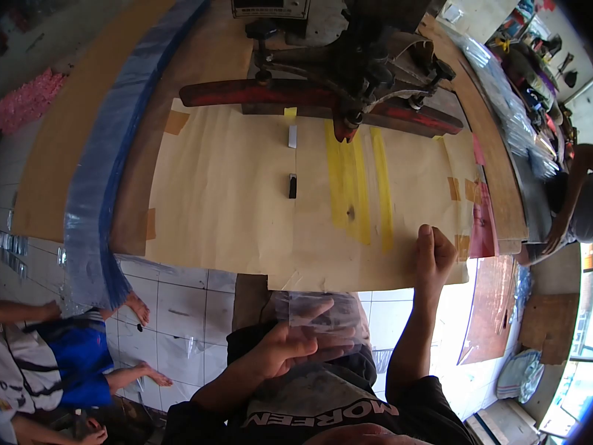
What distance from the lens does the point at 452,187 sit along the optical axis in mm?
371

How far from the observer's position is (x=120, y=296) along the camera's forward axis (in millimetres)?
305

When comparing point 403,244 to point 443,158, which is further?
point 443,158

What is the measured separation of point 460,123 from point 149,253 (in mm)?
587

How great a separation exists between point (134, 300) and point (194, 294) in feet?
1.440

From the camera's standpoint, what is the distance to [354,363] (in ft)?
1.368

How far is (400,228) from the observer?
33.5cm

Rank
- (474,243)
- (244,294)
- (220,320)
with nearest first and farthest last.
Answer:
1. (474,243)
2. (244,294)
3. (220,320)

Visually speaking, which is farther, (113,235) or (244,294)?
(244,294)

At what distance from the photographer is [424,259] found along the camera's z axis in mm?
268

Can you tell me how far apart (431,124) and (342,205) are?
0.231 m

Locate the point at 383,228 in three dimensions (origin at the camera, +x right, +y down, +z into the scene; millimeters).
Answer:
(133, 8, 332)

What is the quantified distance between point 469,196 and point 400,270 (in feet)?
0.795

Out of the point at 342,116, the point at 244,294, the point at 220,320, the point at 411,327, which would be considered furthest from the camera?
the point at 220,320

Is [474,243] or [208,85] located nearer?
[208,85]

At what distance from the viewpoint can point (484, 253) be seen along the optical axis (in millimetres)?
358

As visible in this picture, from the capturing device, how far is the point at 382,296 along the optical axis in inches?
53.27

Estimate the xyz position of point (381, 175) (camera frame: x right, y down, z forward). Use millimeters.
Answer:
(139, -77, 352)

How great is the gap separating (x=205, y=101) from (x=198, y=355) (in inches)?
53.24

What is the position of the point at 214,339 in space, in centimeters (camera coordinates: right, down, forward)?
(-47.1, 67.5, 114.4)

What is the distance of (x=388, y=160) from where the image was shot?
36.0 centimetres

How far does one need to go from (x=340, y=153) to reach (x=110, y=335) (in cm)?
181.7

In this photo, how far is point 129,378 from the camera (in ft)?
2.725
